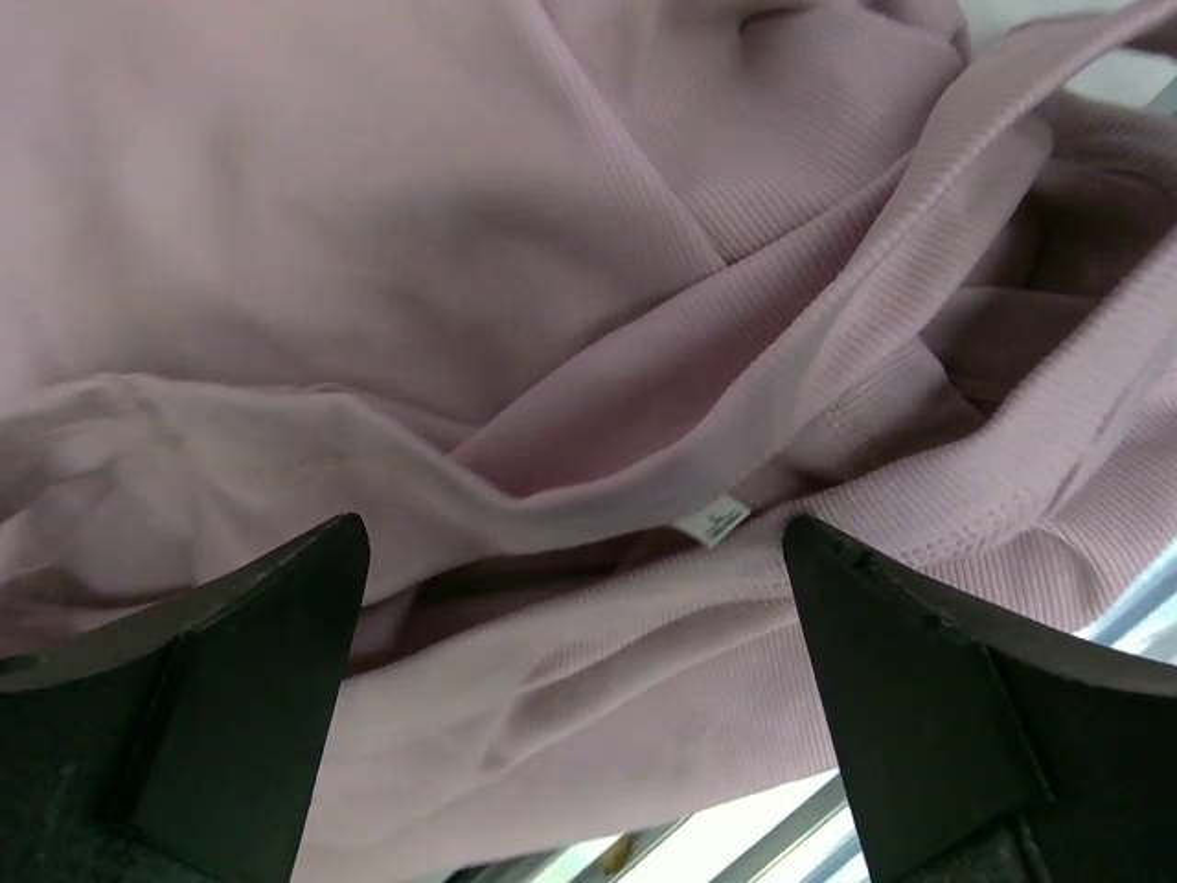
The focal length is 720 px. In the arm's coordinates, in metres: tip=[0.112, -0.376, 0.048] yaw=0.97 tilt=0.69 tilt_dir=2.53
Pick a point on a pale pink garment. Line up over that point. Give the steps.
Pale pink garment: at (497, 276)
Going straight down, the gripper lands at: (581, 541)
Offset right in the picture ≈ -0.019 m
Offset up in the picture ≈ 0.055 m
Picture right, in the arm's axes = (cos(yaw), sin(yaw)) = (cos(0.97), sin(0.97)) = (0.565, 0.825)
Picture up, in the arm's axes = (-sin(yaw), cos(yaw)) = (-0.825, 0.565)
Move = offset right * picture right + offset up * picture up = -0.019 * (0.565, 0.825) + 0.055 * (-0.825, 0.565) = (-0.056, 0.015) m
New position = tip + move = (0.112, -0.376) + (-0.056, 0.015) = (0.056, -0.361) m
Distance to move = sqrt((-0.056)^2 + 0.015^2) = 0.058 m
Lined up to begin with (within 0.02 m)? 0.058 >= 0.02, so no
